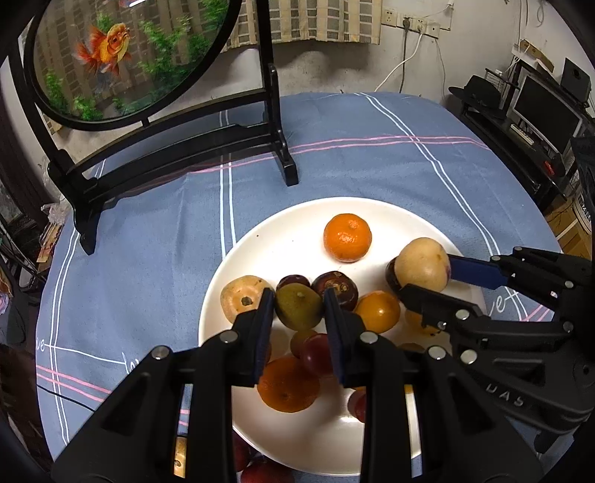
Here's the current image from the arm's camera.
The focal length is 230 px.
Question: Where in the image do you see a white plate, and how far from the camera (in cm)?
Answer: (x=283, y=238), 22.1 cm

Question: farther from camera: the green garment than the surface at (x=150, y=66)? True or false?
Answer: Not in the image

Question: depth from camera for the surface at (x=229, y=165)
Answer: Approximately 32.3 cm

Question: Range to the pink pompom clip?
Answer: No pink pompom clip visible

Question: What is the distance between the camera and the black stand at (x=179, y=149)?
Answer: Approximately 27.3 cm

